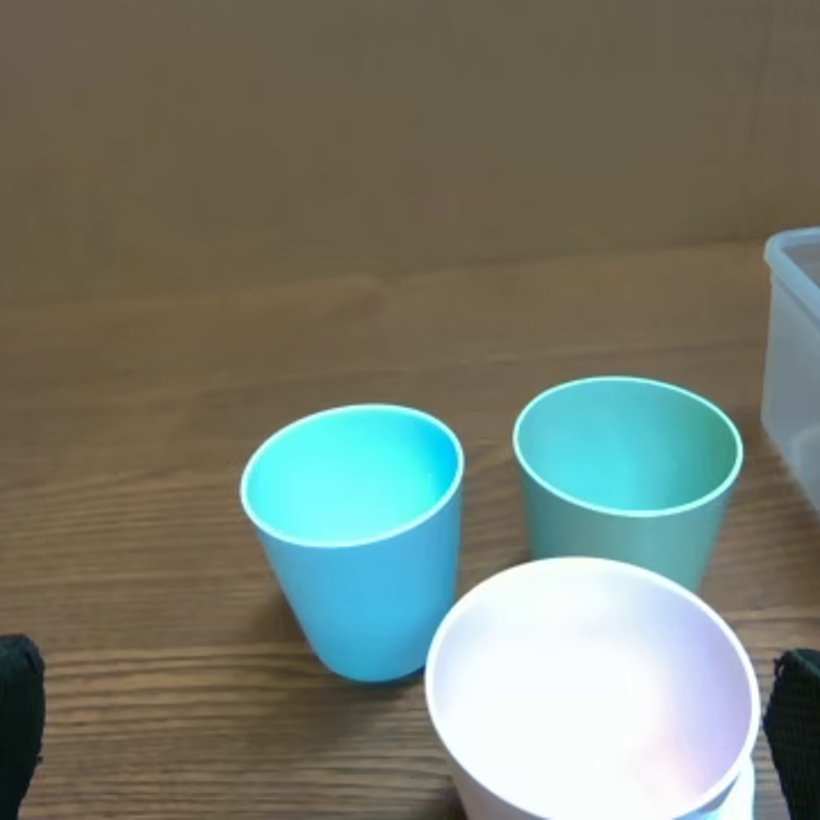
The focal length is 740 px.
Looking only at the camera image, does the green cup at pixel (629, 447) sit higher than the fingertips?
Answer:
Yes.
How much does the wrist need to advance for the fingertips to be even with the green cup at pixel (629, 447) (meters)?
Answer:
About 0.186 meters along the axis.
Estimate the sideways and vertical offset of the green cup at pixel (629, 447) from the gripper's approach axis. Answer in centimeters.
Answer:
In gripper coordinates, pointing the fingers straight at the green cup at pixel (629, 447) calls for a shift of 8.6 centimeters to the right and 6.9 centimeters down.
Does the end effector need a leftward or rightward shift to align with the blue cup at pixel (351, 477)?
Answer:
I'd say left.
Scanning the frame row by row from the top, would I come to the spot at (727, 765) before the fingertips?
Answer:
No.
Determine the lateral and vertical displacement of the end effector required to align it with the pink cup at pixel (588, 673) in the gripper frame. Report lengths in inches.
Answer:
In the end effector's frame, pointing the fingers straight at the pink cup at pixel (588, 673) calls for a shift of 2.1 inches to the right and 3.7 inches down.
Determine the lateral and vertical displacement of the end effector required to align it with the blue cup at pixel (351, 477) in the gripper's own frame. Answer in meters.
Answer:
In the gripper's own frame, pointing the fingers straight at the blue cup at pixel (351, 477) calls for a shift of 0.024 meters to the left and 0.078 meters down.
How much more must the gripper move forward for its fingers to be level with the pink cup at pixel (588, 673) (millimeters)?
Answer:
Close to 92 millimeters.
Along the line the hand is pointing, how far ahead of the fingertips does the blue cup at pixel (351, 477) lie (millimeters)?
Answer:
Roughly 179 millimeters.
